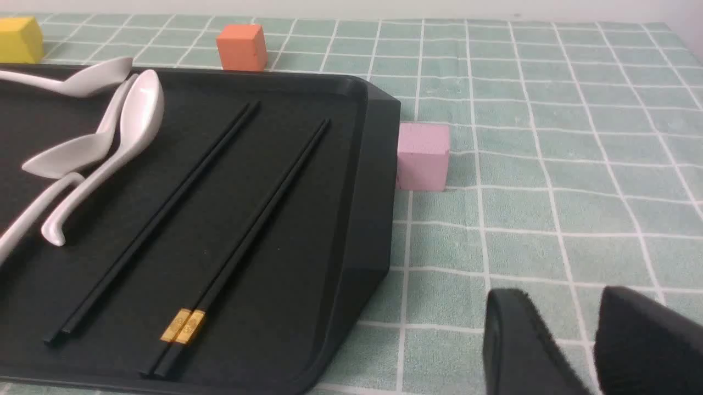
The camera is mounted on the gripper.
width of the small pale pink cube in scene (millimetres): 33
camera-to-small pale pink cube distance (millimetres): 324
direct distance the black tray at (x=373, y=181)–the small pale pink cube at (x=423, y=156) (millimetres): 41
